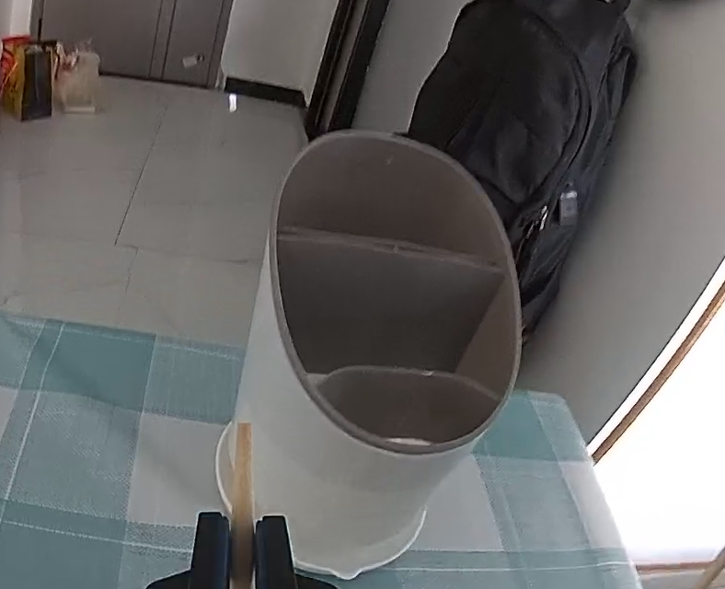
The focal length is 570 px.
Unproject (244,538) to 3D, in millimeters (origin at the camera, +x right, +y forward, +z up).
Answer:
(-24, 108, -51)

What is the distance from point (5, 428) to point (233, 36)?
2.356 metres

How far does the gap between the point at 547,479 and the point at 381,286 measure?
0.223m

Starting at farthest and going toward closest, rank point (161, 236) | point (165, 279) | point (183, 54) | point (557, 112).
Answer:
point (183, 54)
point (161, 236)
point (165, 279)
point (557, 112)

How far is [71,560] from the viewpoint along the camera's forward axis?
20.7 cm

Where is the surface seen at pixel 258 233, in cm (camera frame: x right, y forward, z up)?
(-25.3, 138.4, 15.3)

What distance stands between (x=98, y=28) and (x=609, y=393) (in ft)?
7.979

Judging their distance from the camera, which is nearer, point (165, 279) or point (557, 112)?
point (557, 112)

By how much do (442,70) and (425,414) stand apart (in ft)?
1.622

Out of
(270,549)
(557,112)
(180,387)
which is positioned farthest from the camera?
(557,112)

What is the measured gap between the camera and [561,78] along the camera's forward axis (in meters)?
0.457

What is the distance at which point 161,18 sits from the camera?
214.1cm

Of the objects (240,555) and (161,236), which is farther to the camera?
(161,236)

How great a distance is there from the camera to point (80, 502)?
0.766 feet

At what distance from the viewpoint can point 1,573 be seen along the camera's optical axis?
18.7 centimetres

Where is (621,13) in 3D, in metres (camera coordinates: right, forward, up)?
(0.277, 0.489, 0.294)

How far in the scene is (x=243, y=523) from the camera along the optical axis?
0.111m

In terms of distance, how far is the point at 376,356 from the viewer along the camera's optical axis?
0.255 m

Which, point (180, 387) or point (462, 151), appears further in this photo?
point (462, 151)

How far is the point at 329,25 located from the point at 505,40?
1998mm

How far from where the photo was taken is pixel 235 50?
7.509ft

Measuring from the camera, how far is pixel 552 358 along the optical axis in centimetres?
59.6

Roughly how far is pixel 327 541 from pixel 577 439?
26.7 centimetres
